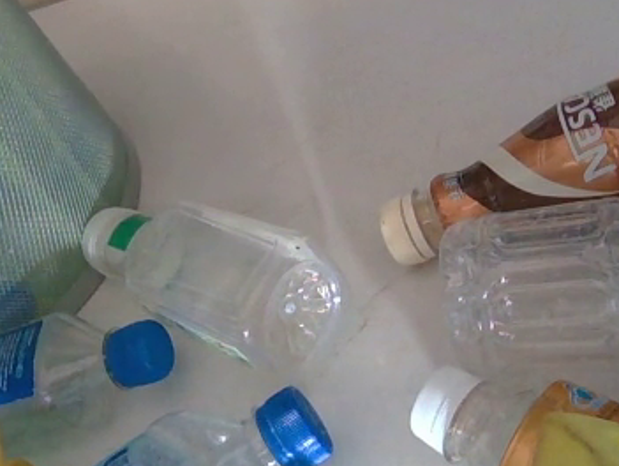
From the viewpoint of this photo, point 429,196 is 313mm away.
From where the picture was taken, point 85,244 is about 387mm away.
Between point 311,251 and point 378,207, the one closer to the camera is point 311,251.
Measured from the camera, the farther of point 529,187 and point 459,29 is point 459,29.
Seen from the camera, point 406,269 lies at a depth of 339mm.
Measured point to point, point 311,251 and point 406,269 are 55mm apart.
